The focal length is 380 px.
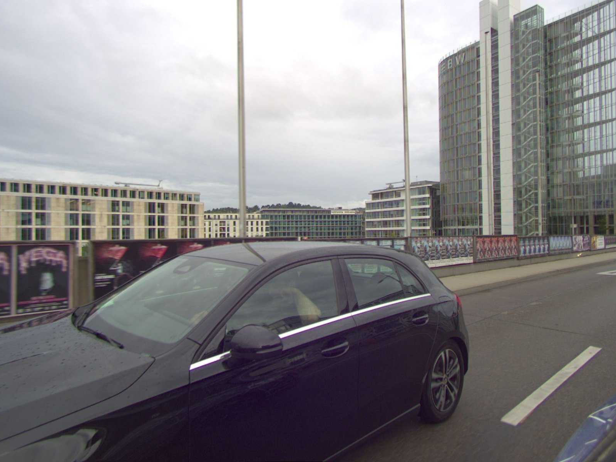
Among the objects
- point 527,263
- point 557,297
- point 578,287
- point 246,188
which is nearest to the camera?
point 246,188

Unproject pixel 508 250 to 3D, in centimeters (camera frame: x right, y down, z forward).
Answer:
(761, 72, 1493)

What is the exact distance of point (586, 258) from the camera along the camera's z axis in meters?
19.2

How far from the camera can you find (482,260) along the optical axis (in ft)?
44.8

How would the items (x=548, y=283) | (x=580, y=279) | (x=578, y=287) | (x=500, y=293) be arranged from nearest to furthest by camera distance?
(x=500, y=293)
(x=578, y=287)
(x=548, y=283)
(x=580, y=279)

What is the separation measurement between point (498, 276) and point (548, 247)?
8.50 meters

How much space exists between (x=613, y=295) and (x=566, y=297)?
46.4 inches

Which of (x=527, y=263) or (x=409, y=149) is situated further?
(x=527, y=263)

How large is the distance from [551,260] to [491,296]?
38.0 feet

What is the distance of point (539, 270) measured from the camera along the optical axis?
43.9 feet

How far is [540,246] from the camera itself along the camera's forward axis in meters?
17.3

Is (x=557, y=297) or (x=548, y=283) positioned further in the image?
(x=548, y=283)

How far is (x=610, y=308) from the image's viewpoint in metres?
7.56

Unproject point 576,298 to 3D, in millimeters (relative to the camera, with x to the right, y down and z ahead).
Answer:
(5885, 1415, 8650)

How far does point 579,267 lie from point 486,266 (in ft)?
17.7

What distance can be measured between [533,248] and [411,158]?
8.91m

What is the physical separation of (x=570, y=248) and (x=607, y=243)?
28.5 feet

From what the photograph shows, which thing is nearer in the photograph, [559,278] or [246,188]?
[246,188]

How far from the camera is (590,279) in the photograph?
12188 millimetres

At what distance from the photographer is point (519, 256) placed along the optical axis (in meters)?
15.9

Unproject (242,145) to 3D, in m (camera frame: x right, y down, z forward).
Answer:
(-1.28, -1.60, 7.34)

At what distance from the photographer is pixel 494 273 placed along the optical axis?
12.6 metres

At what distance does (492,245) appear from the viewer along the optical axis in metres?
14.0
